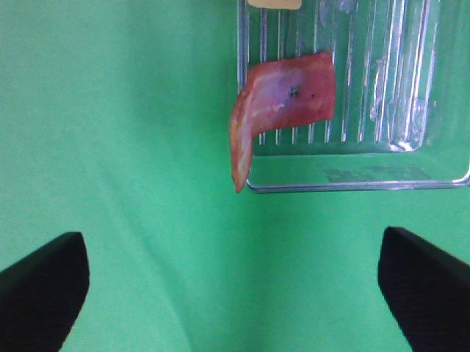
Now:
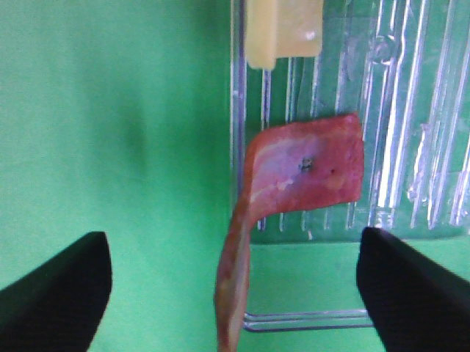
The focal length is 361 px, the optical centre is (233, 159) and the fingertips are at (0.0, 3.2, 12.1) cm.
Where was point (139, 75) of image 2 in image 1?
[172, 27]
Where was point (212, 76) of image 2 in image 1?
[224, 26]
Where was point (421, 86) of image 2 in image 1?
[375, 30]
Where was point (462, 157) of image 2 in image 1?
[410, 85]
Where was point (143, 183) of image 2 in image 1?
[176, 107]
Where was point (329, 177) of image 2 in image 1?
[310, 100]
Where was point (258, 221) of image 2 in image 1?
[259, 134]
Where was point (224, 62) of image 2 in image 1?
[233, 16]
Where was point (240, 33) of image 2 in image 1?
out of view
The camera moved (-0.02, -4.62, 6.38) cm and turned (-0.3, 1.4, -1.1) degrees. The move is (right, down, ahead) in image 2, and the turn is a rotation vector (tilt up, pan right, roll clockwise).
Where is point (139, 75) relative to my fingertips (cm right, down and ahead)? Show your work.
Same point in image 1: (172, 27)
Lens distortion: small
With the camera's turn undone = (172, 27) rotated by (0.3, -1.4, 1.1) degrees = (165, 23)
Shift in y = 23 - 75 = -52 px
Pixels from centre = 23 - 159 = -136 px
Depth = (focal length × move down - pixels from centre × move ahead) / shift = (361 × (-4.62) - (-136) × 6.38) / (-52) = (-1667.82 - (-867.68)) / (-52) = -800.14 / (-52) = 15.4 cm
Right of the camera = (x - centre x) × depth / focal length = (139 - 233) × 15.4 / 361 = -4.0 cm
Down from the camera = (y - centre y) × depth / focal length = (75 - 159) × 15.4 / 361 = -3.6 cm
Offset = (right, down, depth) - fingertips = (-4.0, -3.6, 15.4) - (0.0, 3.2, 12.1) = (-4.0, -6.8, 3.3) cm
If I closed now, would that point be between the fingertips? no
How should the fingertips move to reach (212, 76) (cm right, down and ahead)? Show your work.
Same point in image 1: (224, 26)
Lens distortion: small
With the camera's turn undone = (224, 26) rotated by (0.3, -1.4, 1.1) degrees = (218, 24)
Shift in y = 24 - 76 = -52 px
Pixels from centre = 24 - 159 = -135 px
Depth = (focal length × move down - pixels from centre × move ahead) / shift = (361 × (-4.62) - (-135) × 6.38) / (-52) = (-1667.82 - (-861.3)) / (-52) = -806.52 / (-52) = 15.5 cm
Right of the camera = (x - centre x) × depth / focal length = (212 - 233) × 15.5 / 361 = -0.9 cm
Down from the camera = (y - centre y) × depth / focal length = (76 - 159) × 15.5 / 361 = -3.6 cm
Offset = (right, down, depth) - fingertips = (-0.9, -3.6, 15.5) - (0.0, 3.2, 12.1) = (-0.9, -6.8, 3.4) cm
If I closed now, would that point be between the fingertips? no
